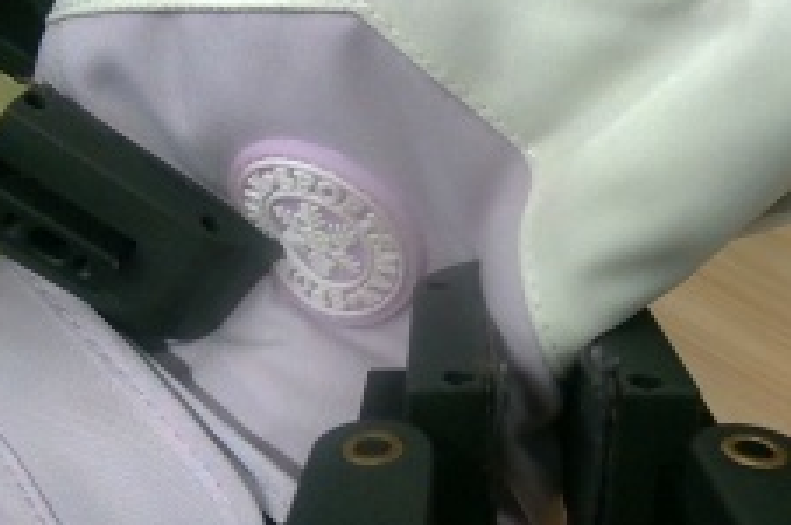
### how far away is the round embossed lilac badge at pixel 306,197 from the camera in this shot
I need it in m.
0.089 meters

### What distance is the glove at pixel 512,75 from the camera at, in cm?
7.6 centimeters

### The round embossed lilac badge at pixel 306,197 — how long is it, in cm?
2.5 centimeters

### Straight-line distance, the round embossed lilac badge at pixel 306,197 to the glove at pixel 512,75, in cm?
2.9 centimeters

